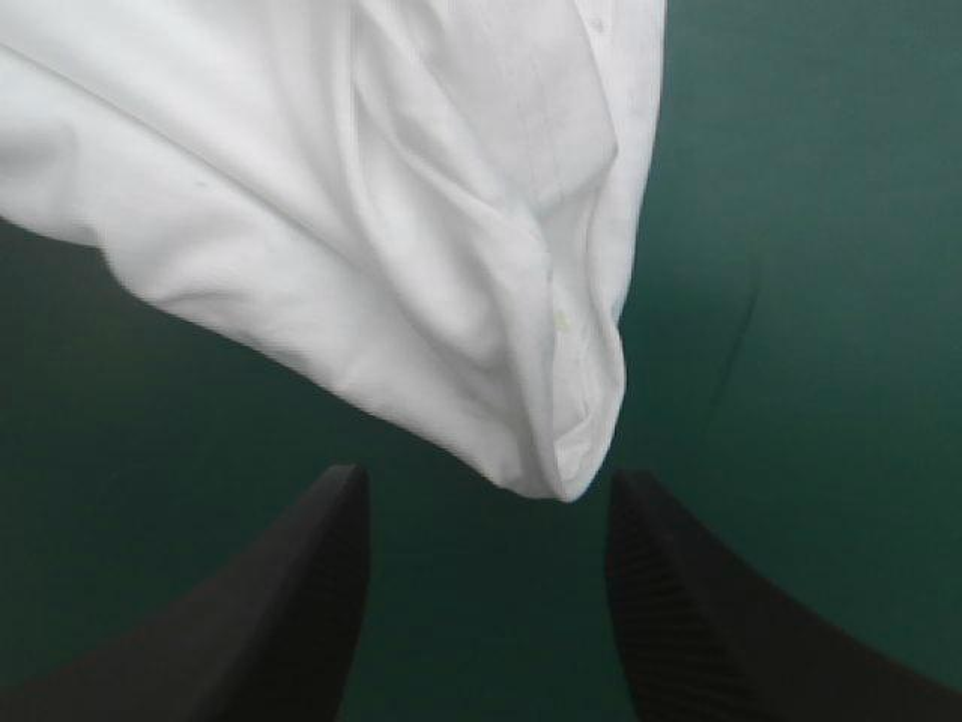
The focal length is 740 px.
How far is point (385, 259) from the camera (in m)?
0.16
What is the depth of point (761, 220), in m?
0.18
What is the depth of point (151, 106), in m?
0.18
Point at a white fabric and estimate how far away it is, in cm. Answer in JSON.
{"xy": [385, 191], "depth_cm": 16.1}
